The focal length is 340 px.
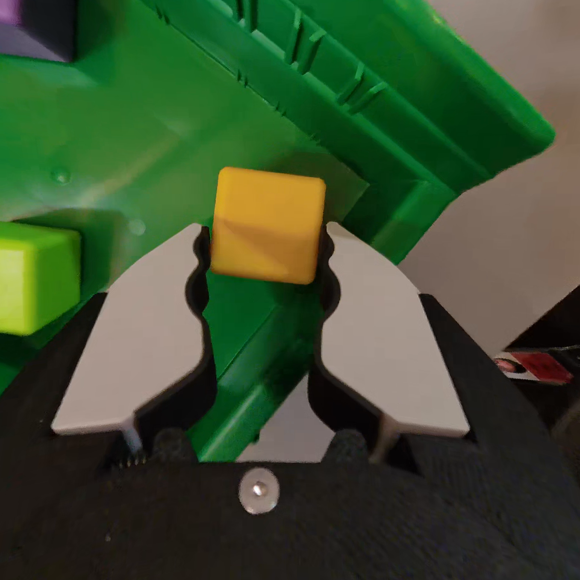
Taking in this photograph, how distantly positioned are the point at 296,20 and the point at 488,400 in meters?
0.11

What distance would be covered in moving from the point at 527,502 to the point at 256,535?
41 mm

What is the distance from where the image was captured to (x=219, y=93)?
160 mm

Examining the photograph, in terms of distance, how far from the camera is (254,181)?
0.412ft

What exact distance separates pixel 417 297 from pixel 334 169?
0.10 m

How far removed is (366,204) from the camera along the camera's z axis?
0.17 metres

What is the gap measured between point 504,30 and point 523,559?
214mm

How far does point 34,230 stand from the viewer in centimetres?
15.5

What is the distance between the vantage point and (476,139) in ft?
0.32

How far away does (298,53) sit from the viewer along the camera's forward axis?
11.0 cm

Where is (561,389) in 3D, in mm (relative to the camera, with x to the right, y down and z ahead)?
(135, 48, 190)

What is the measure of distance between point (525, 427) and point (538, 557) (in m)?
0.02

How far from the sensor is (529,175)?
188 mm

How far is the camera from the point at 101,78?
0.15 metres

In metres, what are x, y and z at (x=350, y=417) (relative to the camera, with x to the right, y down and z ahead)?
(0.011, 0.025, 0.073)

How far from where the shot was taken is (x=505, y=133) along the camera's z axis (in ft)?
0.29

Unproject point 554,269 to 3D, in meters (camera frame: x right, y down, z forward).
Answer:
(0.146, -0.013, 0.204)

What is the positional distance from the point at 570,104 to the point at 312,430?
0.23 m
